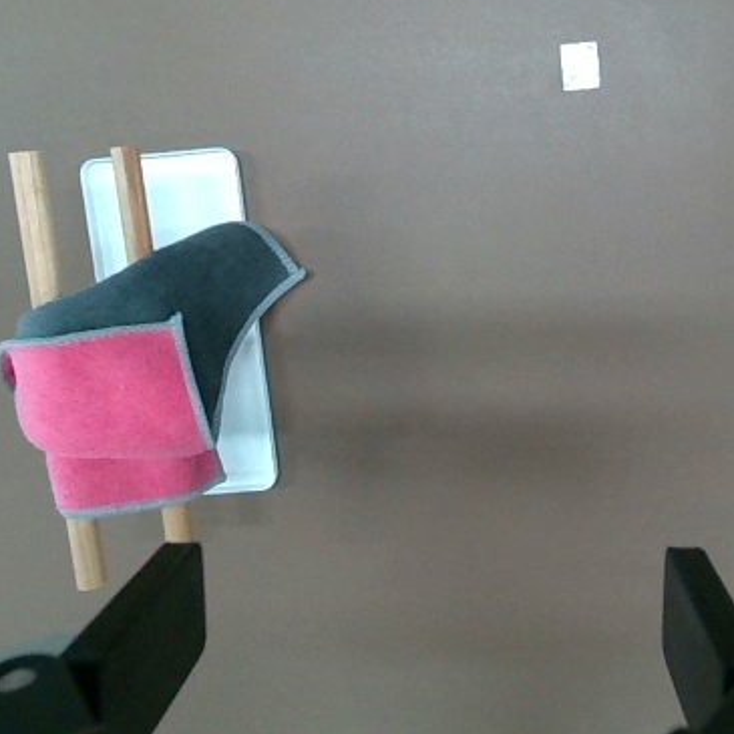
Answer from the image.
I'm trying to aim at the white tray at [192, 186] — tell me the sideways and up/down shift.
18.9 cm to the left, 8.4 cm up.
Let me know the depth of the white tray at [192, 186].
52.3 cm.
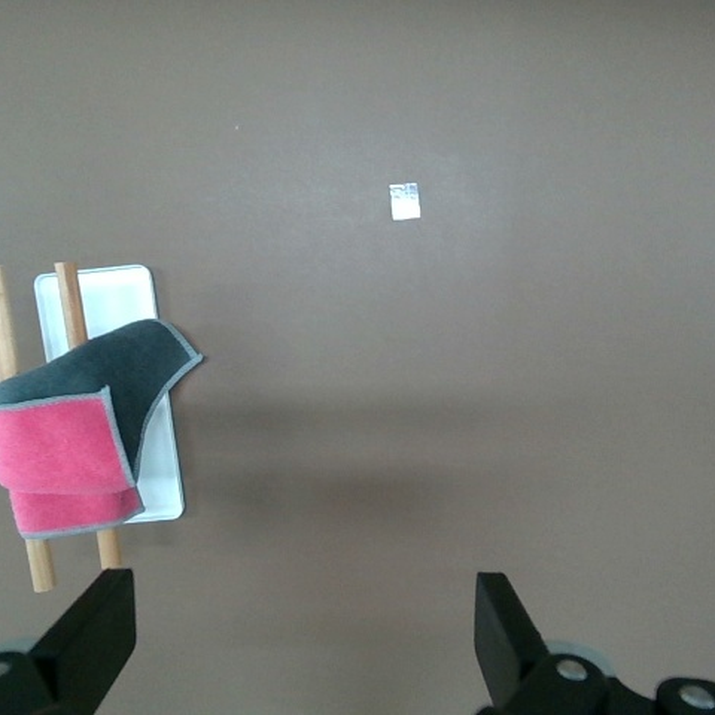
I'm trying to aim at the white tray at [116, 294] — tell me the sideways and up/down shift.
19.6 cm to the left, 9.4 cm up.
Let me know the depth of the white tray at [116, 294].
52.0 cm.
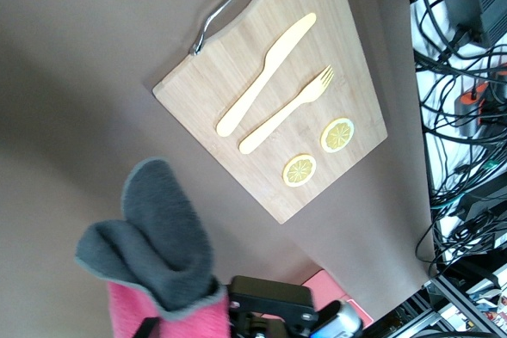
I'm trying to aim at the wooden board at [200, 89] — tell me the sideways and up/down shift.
3.0 cm to the left, 18.2 cm up.
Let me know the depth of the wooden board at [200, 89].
39.0 cm.
